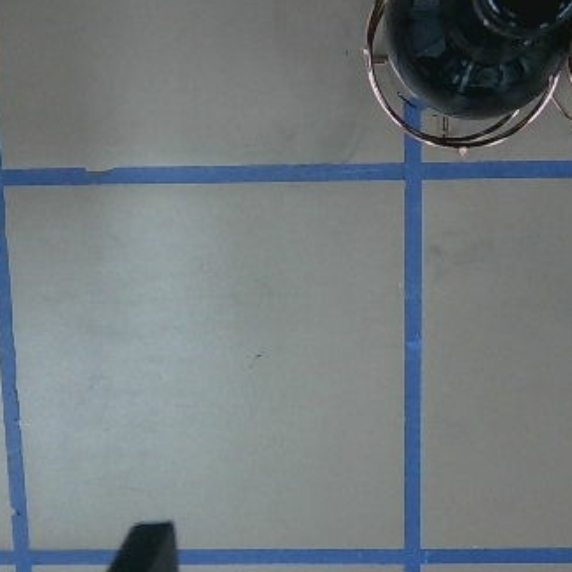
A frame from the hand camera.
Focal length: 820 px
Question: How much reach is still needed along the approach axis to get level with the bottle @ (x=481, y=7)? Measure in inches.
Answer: 2.6

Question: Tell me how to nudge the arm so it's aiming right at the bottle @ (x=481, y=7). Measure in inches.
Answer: right by 0.8; up by 4.4

